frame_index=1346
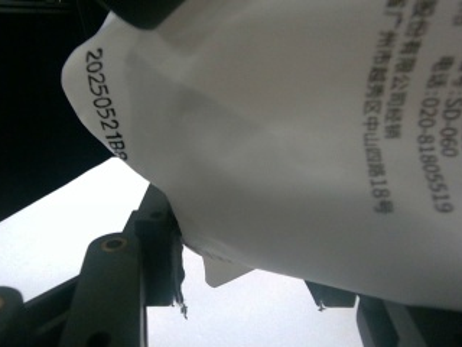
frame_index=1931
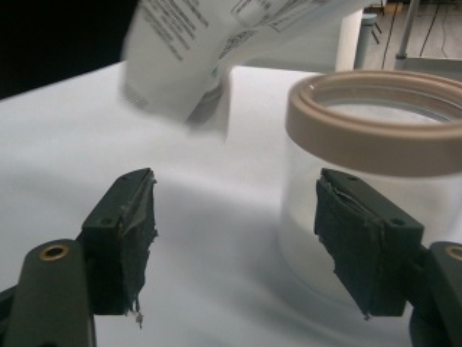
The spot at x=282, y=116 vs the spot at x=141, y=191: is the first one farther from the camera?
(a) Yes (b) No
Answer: (a) Yes
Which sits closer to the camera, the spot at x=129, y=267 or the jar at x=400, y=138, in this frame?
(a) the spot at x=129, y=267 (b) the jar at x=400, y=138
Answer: (a) the spot at x=129, y=267
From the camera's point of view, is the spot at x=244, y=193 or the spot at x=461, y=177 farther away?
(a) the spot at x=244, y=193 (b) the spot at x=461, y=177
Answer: (a) the spot at x=244, y=193
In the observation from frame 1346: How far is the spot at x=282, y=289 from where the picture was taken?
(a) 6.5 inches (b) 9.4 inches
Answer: (b) 9.4 inches
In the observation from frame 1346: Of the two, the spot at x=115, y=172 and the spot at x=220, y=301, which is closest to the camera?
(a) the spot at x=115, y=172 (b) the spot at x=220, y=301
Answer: (b) the spot at x=220, y=301
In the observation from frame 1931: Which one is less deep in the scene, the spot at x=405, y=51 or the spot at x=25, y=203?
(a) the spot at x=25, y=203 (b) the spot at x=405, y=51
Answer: (a) the spot at x=25, y=203
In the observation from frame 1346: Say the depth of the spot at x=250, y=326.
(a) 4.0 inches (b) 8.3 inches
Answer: (b) 8.3 inches
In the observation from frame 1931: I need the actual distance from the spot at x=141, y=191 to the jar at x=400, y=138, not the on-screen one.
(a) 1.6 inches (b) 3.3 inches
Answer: (b) 3.3 inches
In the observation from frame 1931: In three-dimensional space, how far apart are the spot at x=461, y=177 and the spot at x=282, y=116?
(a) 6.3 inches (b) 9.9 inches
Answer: (b) 9.9 inches
